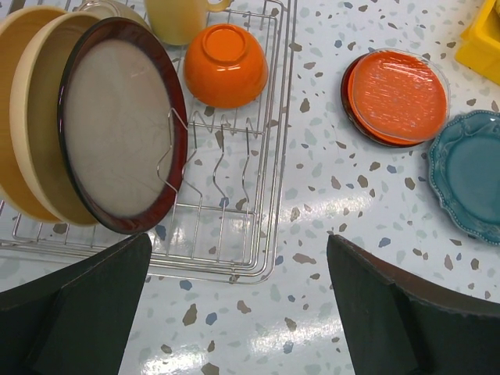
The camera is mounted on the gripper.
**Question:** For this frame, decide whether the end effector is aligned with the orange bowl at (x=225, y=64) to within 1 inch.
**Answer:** no

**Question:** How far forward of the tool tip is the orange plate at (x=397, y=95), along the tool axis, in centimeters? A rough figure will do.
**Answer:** 32 centimeters

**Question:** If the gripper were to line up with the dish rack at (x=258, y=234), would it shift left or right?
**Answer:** right

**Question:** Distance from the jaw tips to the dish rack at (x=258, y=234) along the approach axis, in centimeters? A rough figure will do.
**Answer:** 14 centimeters

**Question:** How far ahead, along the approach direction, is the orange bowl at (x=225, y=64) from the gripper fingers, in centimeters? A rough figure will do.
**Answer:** 28 centimeters

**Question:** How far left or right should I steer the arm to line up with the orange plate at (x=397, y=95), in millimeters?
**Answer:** 221 millimeters to the right

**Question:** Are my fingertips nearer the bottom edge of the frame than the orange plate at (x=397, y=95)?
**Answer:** yes

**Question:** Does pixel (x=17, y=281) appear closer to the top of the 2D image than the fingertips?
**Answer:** no

